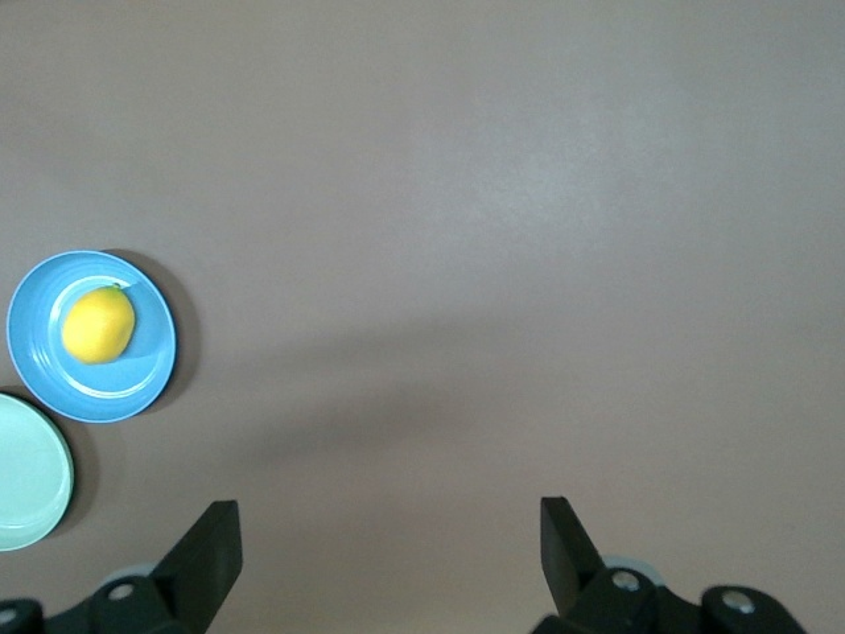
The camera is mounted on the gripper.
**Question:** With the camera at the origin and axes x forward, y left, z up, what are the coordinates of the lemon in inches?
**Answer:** (20.9, 13.5, -0.3)

